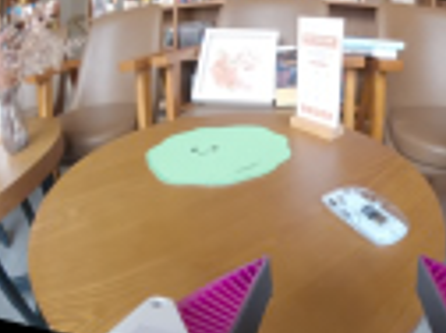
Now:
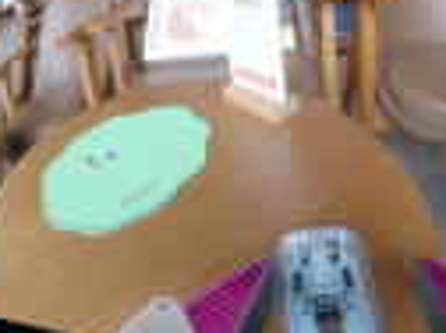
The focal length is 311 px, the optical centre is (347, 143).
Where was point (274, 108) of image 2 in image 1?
[330, 130]
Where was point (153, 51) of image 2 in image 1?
[201, 92]
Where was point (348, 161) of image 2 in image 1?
[378, 159]
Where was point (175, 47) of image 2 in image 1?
[219, 92]
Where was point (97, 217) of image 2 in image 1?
[215, 177]
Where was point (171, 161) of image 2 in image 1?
[266, 153]
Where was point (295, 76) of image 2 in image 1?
hidden
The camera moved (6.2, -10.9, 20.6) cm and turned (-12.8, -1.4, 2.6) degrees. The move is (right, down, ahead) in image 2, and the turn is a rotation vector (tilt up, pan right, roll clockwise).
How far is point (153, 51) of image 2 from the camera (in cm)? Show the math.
Match in image 1: (201, 92)
Lens distortion: too large to triangulate
Depth by eye: about 75.9 cm
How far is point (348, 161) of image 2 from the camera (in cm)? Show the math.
Match in image 1: (378, 159)
Lens distortion: small
With the camera's turn undone = (378, 159) rotated by (12.8, 1.4, -2.6) degrees = (385, 87)
Parallax in y = 87 - 161 = -74 px
Pixels from centre = 87 - 143 = -56 px
Depth = (focal length * move down - pixels from centre * move ahead) / parallax = (311 * (-10.9) - (-56) * 20.6) / (-74) = (-3389.9 - (-1153.6)) / (-74) = -2236.3 / (-74) = 30.2 cm
